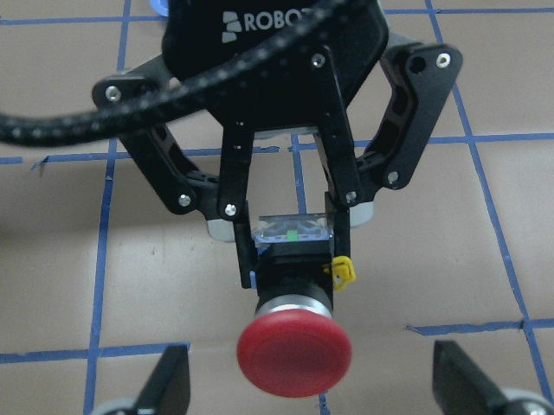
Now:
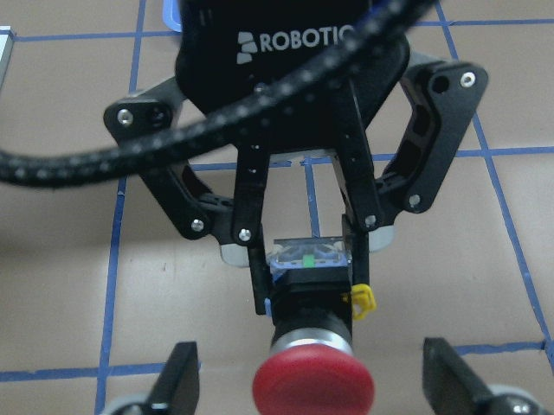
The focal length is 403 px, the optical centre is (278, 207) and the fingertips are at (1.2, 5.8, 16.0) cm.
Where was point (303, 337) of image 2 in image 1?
[285, 303]
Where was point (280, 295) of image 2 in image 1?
[264, 267]
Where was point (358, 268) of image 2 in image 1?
[340, 242]
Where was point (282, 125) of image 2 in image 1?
[264, 100]
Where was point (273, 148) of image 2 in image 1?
[257, 126]
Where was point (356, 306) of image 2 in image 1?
[336, 277]
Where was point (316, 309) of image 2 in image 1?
[298, 278]
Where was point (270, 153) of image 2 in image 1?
[254, 130]
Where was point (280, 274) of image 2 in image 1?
[264, 248]
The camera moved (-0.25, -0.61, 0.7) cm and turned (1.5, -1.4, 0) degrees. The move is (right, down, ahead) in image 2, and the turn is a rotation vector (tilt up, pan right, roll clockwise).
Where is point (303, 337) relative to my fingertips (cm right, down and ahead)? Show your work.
Match in image 1: (285, 303)
Lens distortion: small
Without the rotation = (285, 303) rotated by (-1.5, 1.4, 0) degrees = (295, 314)
Disparity in y = 314 - 337 = -23 px
Pixels from centre = 314 - 207 = 107 px
Depth = (focal length · move down - pixels from centre · move ahead) / disparity = (403 · (-0.61) - 107 · 0.7) / (-23) = (-245.83 - 74.9) / (-23) = -320.73 / (-23) = 13.9 cm
Right of the camera = (x - centre x) · depth / focal length = (303 - 278) · 13.9 / 403 = 0.9 cm
Down from the camera = (y - centre y) · depth / focal length = (337 - 207) · 13.9 / 403 = 4.5 cm
From the fingertips = (right, down, depth) - fingertips = (0.9, 4.5, 13.9) - (1.2, 5.8, 16.0) = (-0.3, -1.3, -2.1) cm
Is that point where the fingertips would close? maybe
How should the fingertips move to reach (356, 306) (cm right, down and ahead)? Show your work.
Match in image 1: (336, 277)
Lens distortion: small
Without the rotation = (336, 277) rotated by (-1.5, 1.4, 0) degrees = (346, 288)
Disparity in y = 288 - 306 = -18 px
Pixels from centre = 288 - 207 = 81 px
Depth = (focal length · move down - pixels from centre · move ahead) / disparity = (403 · (-0.61) - 81 · 0.7) / (-18) = (-245.83 - 56.7) / (-18) = -302.53 / (-18) = 16.8 cm
Right of the camera = (x - centre x) · depth / focal length = (356 - 278) · 16.8 / 403 = 3.3 cm
Down from the camera = (y - centre y) · depth / focal length = (306 - 207) · 16.8 / 403 = 4.1 cm
From the fingertips = (right, down, depth) - fingertips = (3.3, 4.1, 16.8) - (1.2, 5.8, 16.0) = (2.1, -1.7, 0.8) cm
Is that point where the fingertips would close? maybe
